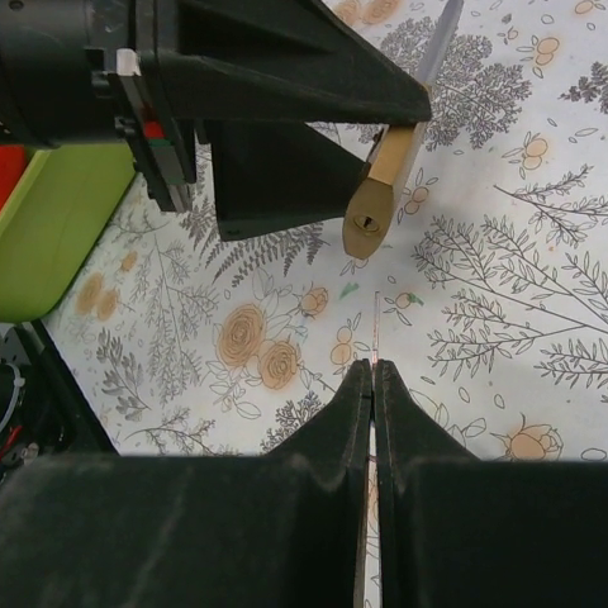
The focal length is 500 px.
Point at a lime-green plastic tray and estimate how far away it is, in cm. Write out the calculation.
Position in the image: (47, 227)
Endpoints: (6, 205), (86, 254)
Size in the image = sqrt((86 - 6)^2 + (254 - 205)^2) = 94 px
Physical size ≈ 7.7 cm
Depth = focal length * physical size / size in the image = 500 * 7.7 / 94 = 41.0 cm
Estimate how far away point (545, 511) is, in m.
0.032
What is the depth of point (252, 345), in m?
0.290
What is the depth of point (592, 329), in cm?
18.8
